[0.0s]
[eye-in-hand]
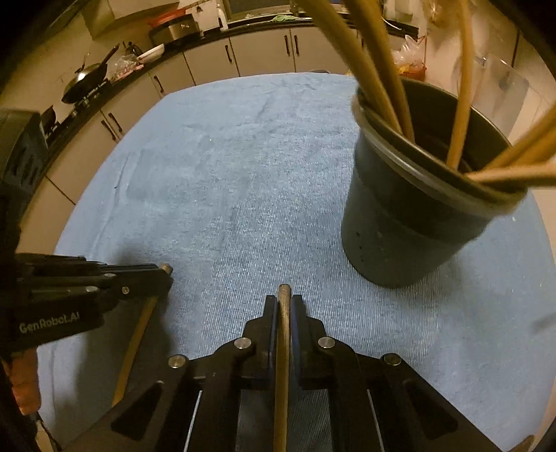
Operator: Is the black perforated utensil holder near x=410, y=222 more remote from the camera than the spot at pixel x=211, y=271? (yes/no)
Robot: No.
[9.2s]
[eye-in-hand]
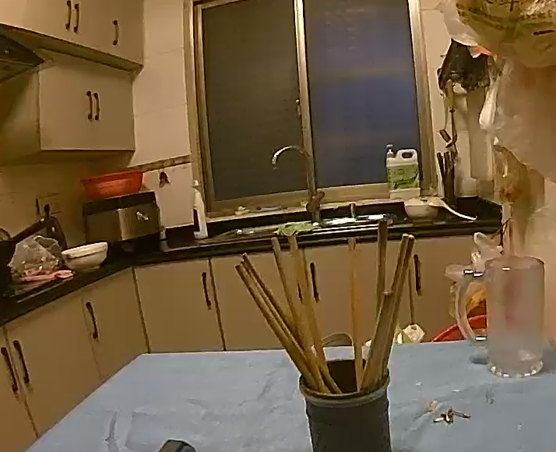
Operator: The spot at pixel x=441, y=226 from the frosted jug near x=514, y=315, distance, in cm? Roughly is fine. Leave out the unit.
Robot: 107
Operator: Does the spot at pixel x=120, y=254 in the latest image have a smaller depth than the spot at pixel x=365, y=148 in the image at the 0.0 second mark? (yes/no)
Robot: No.
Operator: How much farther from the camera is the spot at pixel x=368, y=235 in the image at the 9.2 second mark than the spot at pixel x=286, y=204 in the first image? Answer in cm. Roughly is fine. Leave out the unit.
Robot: 150
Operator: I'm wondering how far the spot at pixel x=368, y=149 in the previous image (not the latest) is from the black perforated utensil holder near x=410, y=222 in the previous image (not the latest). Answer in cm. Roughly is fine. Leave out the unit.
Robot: 3
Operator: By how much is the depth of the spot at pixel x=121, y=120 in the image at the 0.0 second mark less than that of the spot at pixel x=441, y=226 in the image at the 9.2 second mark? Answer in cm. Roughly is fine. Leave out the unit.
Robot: 89
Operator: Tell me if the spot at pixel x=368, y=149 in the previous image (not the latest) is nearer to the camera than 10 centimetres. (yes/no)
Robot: Yes.
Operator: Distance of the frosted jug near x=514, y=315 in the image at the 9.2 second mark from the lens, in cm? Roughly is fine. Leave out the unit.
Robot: 54
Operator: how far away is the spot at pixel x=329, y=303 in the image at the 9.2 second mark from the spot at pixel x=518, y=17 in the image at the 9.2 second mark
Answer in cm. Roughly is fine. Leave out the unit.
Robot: 127
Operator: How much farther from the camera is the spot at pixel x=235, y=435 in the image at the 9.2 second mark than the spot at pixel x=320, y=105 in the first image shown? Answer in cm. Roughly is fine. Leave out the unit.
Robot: 29
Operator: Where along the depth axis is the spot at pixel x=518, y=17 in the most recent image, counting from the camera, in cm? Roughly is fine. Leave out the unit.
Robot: 61
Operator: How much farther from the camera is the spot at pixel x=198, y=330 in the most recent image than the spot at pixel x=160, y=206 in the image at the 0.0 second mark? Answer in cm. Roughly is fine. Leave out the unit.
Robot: 168
